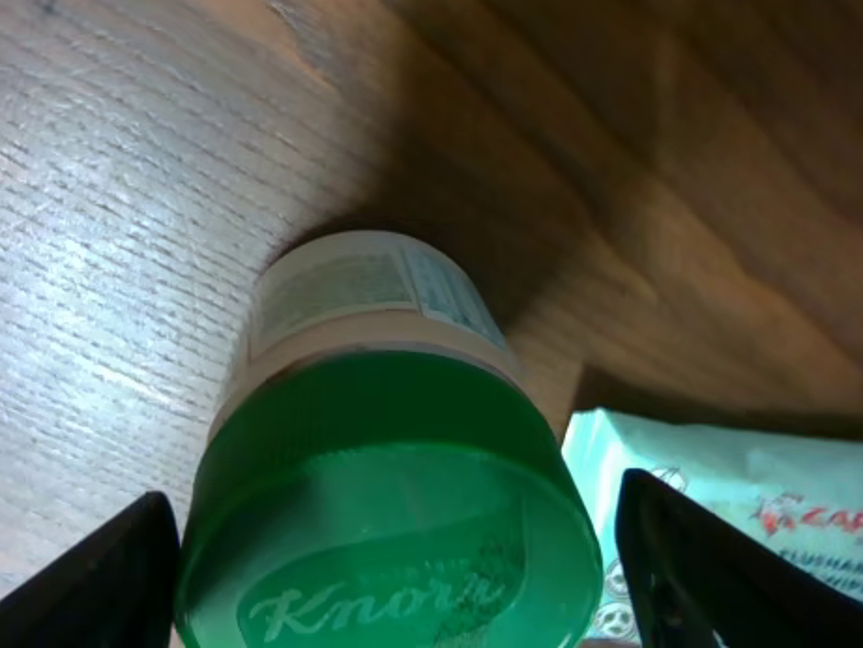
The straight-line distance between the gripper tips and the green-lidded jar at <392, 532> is 0.5 inches.
